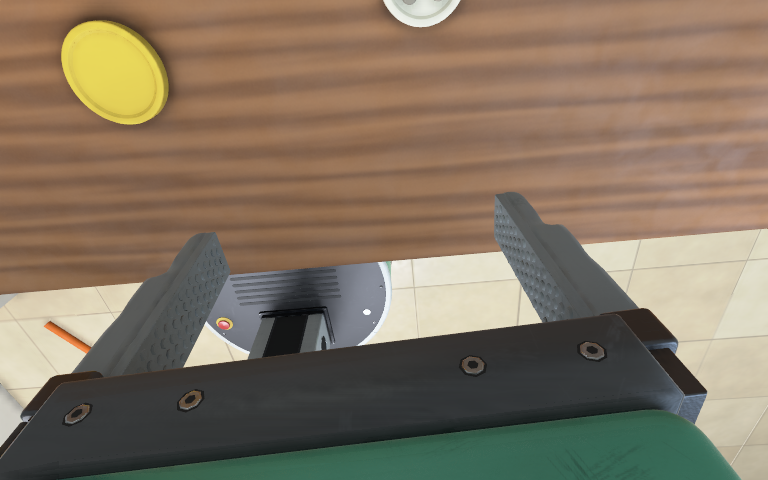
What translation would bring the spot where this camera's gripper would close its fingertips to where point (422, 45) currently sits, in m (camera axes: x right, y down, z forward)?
(0.040, -0.145, 0.142)

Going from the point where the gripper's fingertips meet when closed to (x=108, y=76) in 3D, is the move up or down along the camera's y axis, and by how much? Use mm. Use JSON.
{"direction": "up", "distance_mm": 123}

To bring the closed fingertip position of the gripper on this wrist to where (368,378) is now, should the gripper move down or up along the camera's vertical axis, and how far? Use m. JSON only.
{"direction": "down", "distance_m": 0.027}

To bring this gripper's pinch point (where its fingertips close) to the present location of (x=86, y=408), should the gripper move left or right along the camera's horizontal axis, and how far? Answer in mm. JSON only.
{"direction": "left", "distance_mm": 43}

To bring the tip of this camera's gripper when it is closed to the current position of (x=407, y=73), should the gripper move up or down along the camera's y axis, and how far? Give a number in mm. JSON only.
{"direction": "up", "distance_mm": 128}

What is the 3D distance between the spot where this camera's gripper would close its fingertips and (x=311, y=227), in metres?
0.234

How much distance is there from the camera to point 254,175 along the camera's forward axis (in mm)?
363

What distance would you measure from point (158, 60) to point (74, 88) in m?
0.072

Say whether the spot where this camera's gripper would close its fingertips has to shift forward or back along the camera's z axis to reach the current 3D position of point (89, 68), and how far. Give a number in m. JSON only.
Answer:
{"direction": "forward", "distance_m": 0.143}

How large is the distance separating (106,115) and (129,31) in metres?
0.071

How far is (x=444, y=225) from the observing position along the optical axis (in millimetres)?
389

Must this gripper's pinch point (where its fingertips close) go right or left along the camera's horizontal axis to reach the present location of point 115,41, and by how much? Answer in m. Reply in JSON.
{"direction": "left", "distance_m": 0.187}

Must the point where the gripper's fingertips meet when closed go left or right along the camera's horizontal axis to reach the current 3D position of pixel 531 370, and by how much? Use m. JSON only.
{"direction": "right", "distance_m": 0.036}

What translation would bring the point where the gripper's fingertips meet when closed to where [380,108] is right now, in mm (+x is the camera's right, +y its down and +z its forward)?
(8, -105, 166)

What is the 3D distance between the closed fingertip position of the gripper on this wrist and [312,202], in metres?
0.222

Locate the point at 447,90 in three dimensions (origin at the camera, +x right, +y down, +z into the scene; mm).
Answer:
(51, -120, 323)

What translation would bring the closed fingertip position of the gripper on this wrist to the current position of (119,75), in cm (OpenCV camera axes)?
(-19.2, -12.4, 14.5)

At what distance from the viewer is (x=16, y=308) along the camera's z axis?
59.30 inches

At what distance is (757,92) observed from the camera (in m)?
0.323

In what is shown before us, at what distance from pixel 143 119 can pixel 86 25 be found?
0.230ft
